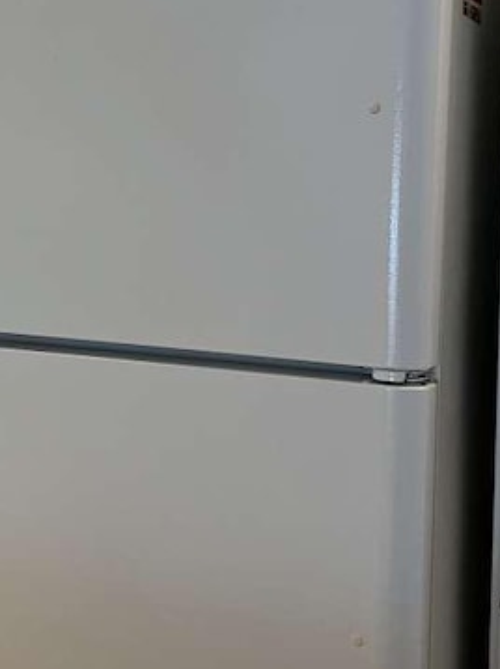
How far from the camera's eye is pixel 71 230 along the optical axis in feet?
5.18

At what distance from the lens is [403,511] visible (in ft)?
4.69

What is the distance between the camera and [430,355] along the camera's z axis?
144 centimetres

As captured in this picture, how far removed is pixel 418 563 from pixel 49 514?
1.59ft

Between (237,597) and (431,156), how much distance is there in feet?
1.87

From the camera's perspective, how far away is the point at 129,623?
1590mm

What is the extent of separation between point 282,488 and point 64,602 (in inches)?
13.8

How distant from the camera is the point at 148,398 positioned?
1.55m

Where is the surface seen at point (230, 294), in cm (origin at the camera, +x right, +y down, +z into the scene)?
(-2, -5, 149)

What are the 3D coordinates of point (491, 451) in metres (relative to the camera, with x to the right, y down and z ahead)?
(0.32, 0.15, 1.70)

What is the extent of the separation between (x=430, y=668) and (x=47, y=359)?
1.96 feet

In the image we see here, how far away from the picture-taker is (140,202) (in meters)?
1.54

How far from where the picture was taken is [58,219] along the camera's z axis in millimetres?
1586

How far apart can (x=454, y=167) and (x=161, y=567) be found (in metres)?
0.60

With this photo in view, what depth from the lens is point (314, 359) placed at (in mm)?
1458

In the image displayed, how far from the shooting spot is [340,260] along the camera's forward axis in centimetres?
144

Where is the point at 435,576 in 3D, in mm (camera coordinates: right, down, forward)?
(218, 283, 1515)

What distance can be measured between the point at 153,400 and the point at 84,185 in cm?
28
